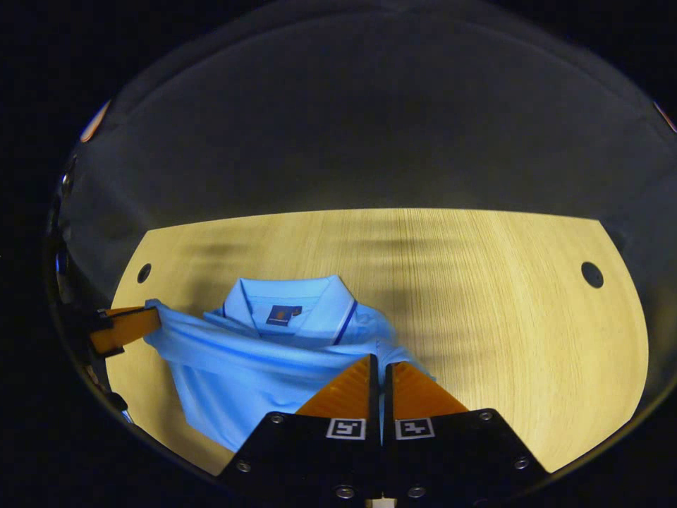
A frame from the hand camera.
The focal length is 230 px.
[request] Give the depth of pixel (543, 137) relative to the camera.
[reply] Maybe 5.5 inches.
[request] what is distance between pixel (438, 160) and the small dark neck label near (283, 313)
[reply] Around 10.6 inches, point to point.
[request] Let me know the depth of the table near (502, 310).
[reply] Looks like 7.6 inches.
